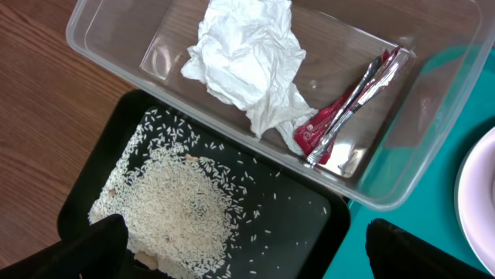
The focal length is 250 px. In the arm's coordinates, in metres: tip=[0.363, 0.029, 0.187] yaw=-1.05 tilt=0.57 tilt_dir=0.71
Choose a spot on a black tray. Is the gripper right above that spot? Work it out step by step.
Black tray: at (303, 241)
Going straight down, the gripper lands at: (267, 187)
Offset right in the picture ≈ 0.041 m
Offset up in the picture ≈ -0.058 m
Picture right, in the arm's axes = (cos(yaw), sin(yaw)) = (cos(-1.05), sin(-1.05)) = (0.498, -0.867)
Picture up, in the arm's axes = (-sin(yaw), cos(yaw)) = (0.867, 0.498)
Move = offset right × picture right + offset up × picture up = 0.041 × (0.498, -0.867) + (-0.058) × (0.867, 0.498) = (-0.030, -0.064) m
New position = tip + move = (0.363, 0.029) + (-0.030, -0.064) = (0.333, -0.035) m
Length of the move = √((-0.030)² + (-0.064)²) = 0.071 m
Lined up (within 0.02 m)? 0.071 ≥ 0.02, so no
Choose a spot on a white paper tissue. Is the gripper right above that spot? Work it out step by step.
White paper tissue: at (248, 54)
Going straight down, the gripper lands at: (267, 187)
Offset right in the picture ≈ -0.018 m
Offset up in the picture ≈ 0.141 m
Picture right, in the arm's axes = (cos(yaw), sin(yaw)) = (cos(-1.05), sin(-1.05)) = (0.498, -0.867)
Picture up, in the arm's axes = (-sin(yaw), cos(yaw)) = (0.867, 0.498)
Move = offset right × picture right + offset up × picture up = -0.018 × (0.498, -0.867) + 0.141 × (0.867, 0.498) = (0.113, 0.086) m
New position = tip + move = (0.363, 0.029) + (0.113, 0.086) = (0.476, 0.115) m
Length of the move = √(0.113² + 0.086²) = 0.142 m
Lined up (within 0.02 m)? 0.142 ≥ 0.02, so no
